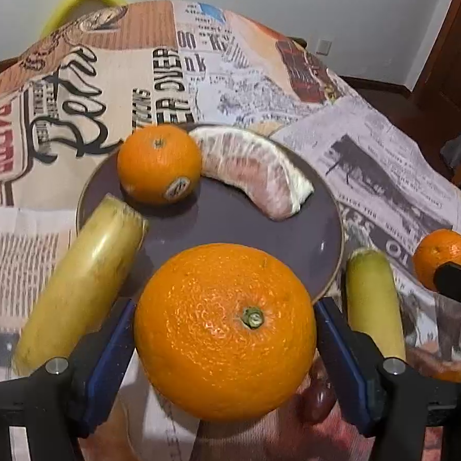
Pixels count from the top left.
So in this shot, is the small orange mandarin right or left of the smaller stickered orange at (159, 163)?
right

Given the small orange mandarin, is the round dark purple plate at (278, 245) left or right of it in the image?
left

To get the peeled pale pomelo wedge over to the smaller stickered orange at (159, 163), would it have to go right or left in the image?
left

can you tell me if the round dark purple plate at (278, 245) is down or up from the smaller stickered orange at (159, 163) in the picture?
down

Would carrying the small orange mandarin to the round dark purple plate at (278, 245) move it farther from the camera or closer to the camera?
farther

Would the robot find the peeled pale pomelo wedge narrow enough for its fingers, which open to 20 mm?
Nope.

Is the smaller stickered orange at (159, 163) over 130 mm across?
Nope.

